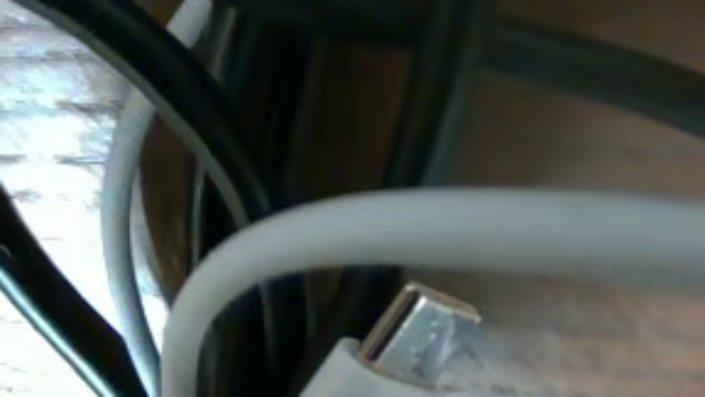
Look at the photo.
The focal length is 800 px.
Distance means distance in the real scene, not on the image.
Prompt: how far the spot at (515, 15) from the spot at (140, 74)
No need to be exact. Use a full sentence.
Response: The direct distance between the spot at (515, 15) and the spot at (140, 74) works out to 3 centimetres.

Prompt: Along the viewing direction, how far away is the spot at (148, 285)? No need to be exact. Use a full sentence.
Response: The spot at (148, 285) has a depth from the camera of 9 centimetres.

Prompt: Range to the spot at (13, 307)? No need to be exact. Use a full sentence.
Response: The image puts the spot at (13, 307) at a depth of 9 centimetres.

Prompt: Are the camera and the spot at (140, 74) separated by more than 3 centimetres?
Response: yep

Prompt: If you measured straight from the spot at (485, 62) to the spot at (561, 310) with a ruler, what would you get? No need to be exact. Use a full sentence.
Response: The real-world distance between the spot at (485, 62) and the spot at (561, 310) is approximately 3 centimetres.

